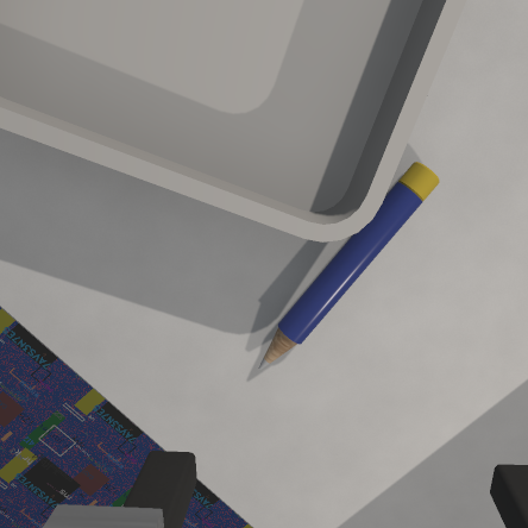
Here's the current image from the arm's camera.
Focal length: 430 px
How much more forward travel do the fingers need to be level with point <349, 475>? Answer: about 5.1 inches
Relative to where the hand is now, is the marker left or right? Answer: right
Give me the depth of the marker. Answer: about 9.0 inches
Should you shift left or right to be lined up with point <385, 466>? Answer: right
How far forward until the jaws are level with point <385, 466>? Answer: about 5.2 inches
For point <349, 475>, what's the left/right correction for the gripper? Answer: 0.6 inches to the right
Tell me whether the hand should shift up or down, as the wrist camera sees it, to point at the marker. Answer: up
